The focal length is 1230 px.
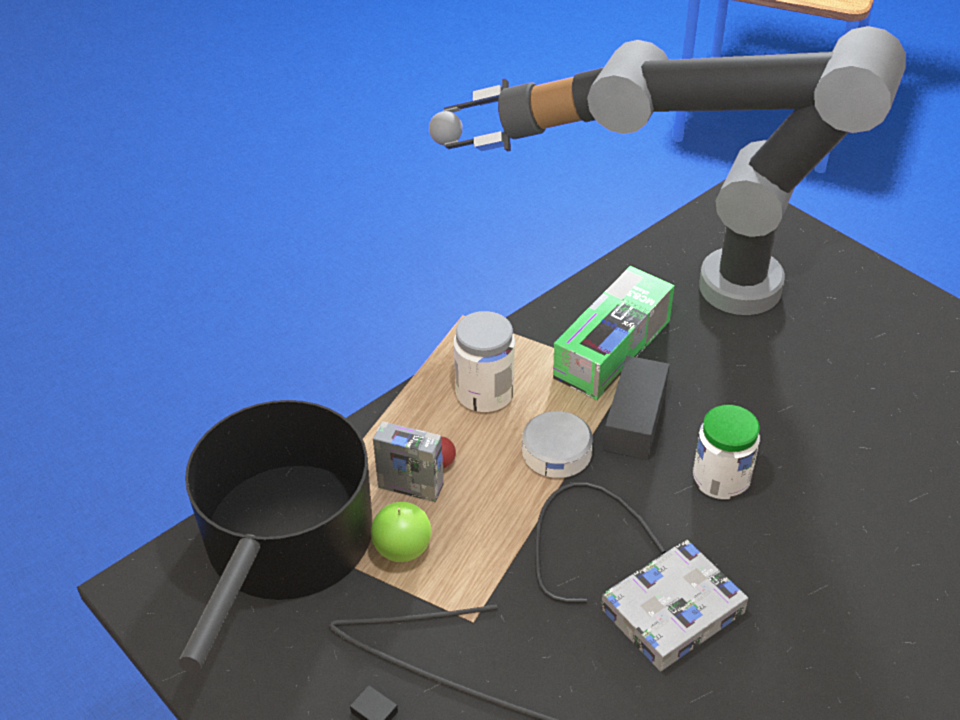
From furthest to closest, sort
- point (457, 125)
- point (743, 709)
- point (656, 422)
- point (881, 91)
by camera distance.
point (457, 125) > point (656, 422) > point (881, 91) > point (743, 709)

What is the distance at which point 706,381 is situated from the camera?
1599 millimetres

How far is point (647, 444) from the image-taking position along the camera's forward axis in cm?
148.5

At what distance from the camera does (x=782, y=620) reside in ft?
4.401

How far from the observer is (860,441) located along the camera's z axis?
152.3cm

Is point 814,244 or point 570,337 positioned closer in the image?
point 570,337

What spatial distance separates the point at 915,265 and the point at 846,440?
60.63 inches

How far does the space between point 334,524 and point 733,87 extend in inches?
28.20

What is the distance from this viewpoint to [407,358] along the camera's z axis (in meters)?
2.715

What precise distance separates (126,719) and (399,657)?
38.86 inches

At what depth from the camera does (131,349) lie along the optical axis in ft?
9.009

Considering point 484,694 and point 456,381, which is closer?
point 484,694

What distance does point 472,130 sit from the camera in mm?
3334

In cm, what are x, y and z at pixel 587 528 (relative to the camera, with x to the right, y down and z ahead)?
(12.5, 19.6, 143.3)

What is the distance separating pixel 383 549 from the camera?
4.494 feet

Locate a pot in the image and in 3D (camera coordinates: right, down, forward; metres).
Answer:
[277,494], at (-0.241, 0.160, 1.468)

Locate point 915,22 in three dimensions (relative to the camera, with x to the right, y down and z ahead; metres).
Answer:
(1.311, -1.016, 3.708)

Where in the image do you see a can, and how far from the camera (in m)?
(557, 444), 1.478 m

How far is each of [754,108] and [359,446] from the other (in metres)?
0.638
